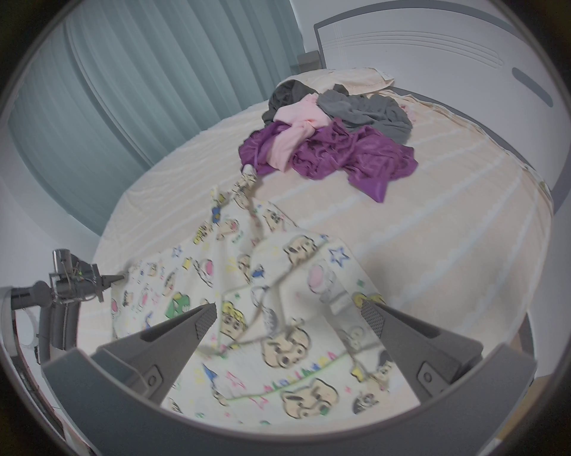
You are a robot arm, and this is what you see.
> Which sits further from the lens, pixel 299,118 or pixel 339,223?
pixel 299,118
> Estimate the camera's range to pixel 173,277. Report lengths in millimetres. Leave out the unit.
247
> Of pixel 336,281 and pixel 382,164, is the latter farther from the camera? Return a boolean.
True
> Pixel 278,102 farther than pixel 275,259 by (millimetres)? Leave out the unit.
248
